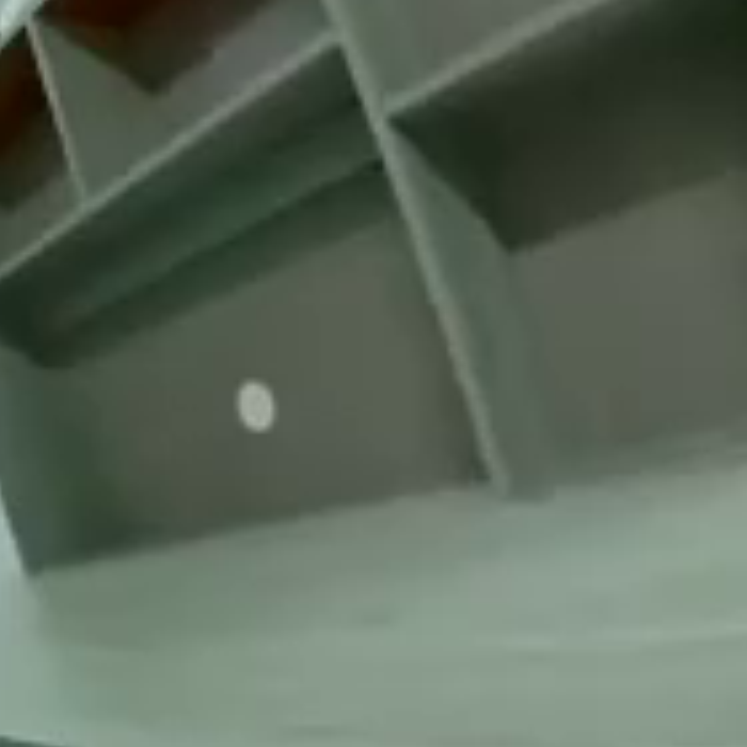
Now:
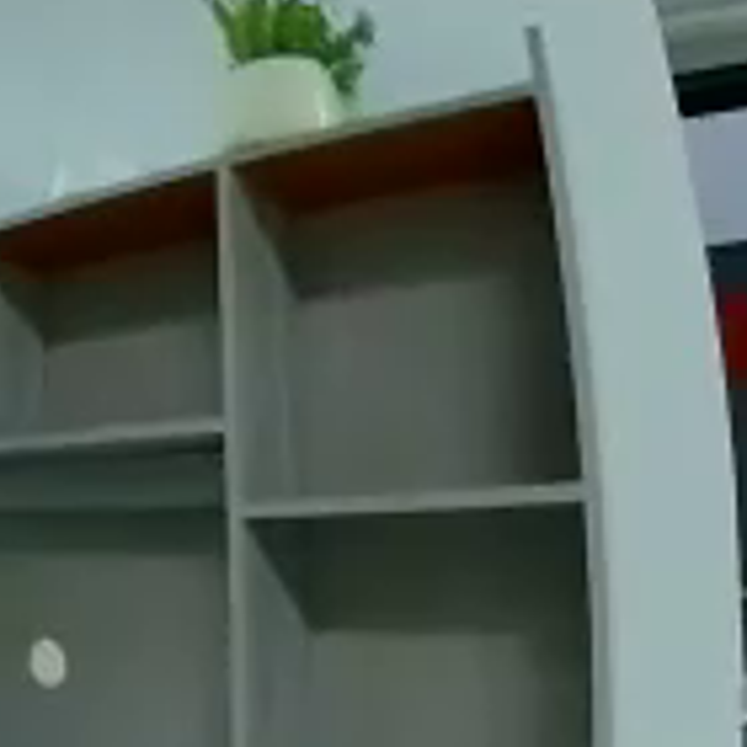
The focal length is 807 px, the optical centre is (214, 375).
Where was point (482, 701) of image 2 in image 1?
[721, 259]
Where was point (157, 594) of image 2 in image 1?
[344, 284]
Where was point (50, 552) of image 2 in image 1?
[227, 292]
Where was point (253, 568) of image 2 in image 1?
[423, 184]
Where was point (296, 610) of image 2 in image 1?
[488, 231]
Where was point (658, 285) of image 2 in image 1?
out of view
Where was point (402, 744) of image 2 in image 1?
[649, 339]
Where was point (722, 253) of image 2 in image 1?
out of view
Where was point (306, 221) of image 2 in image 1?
out of view
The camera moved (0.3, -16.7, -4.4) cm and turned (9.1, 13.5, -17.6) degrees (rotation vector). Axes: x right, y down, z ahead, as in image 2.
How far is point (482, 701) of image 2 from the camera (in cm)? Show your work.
Same point in image 1: (721, 259)
Lens distortion: too large to triangulate
Depth by eye ≈ 59.7 cm
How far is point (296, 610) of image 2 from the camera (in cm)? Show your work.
Same point in image 1: (488, 231)
Lens distortion: too large to triangulate
Depth by eye ≈ 65.9 cm
